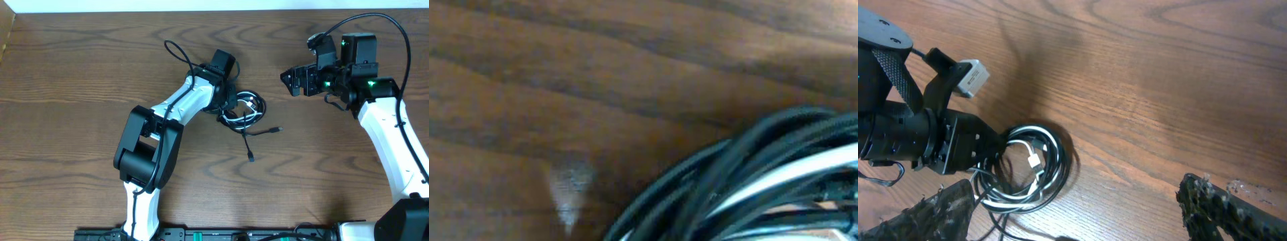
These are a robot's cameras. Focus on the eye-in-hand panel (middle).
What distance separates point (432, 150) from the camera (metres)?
0.084
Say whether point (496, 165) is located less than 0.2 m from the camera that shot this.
yes
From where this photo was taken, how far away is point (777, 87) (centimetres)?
10.5
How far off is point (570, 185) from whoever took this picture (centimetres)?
9.5
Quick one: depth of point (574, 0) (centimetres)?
8.6
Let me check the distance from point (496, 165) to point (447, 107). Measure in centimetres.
1.5
